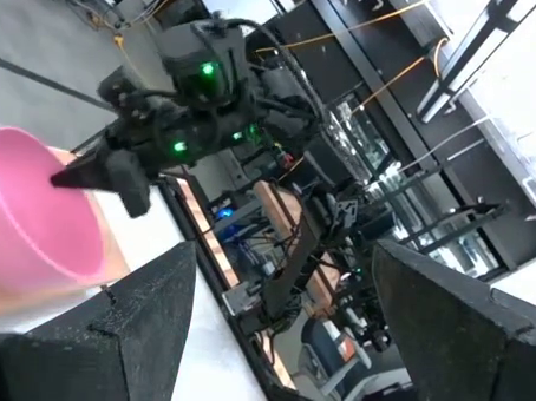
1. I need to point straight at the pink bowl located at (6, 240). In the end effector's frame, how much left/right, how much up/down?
left by 7.1 inches and down by 2.6 inches
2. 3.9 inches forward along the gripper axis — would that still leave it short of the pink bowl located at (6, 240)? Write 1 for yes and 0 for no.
1
